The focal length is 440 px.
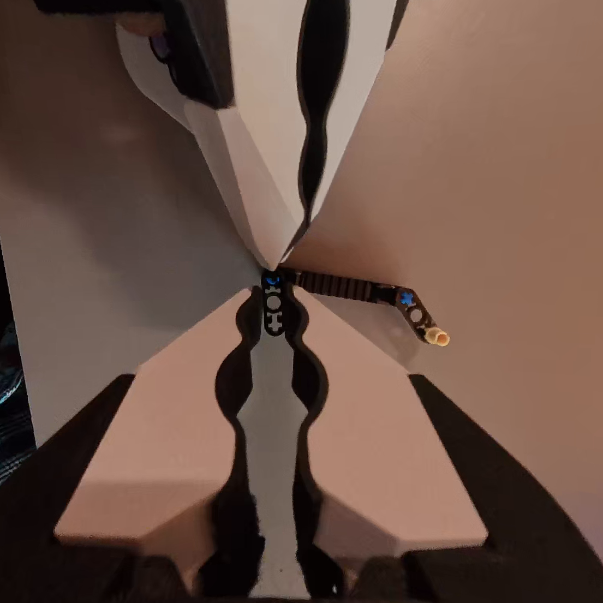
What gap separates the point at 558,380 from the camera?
0.607ft

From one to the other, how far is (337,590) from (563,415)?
12.0 centimetres

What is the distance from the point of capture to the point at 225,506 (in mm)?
67

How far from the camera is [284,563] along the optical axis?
0.18 meters

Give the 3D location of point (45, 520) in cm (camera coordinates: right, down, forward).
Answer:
(-3.8, 3.3, 6.0)

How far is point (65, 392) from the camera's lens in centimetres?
16.6

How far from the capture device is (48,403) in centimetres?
16.5

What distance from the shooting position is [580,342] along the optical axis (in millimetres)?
185

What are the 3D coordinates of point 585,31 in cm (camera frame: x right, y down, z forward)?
(10.3, -9.7, 17.7)

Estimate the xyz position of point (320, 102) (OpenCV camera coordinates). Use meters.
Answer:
(0.004, -0.049, 0.116)

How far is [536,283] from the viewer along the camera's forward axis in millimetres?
182

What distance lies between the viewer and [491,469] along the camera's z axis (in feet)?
0.24

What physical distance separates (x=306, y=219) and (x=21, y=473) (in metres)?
0.10

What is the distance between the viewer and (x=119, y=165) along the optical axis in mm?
164
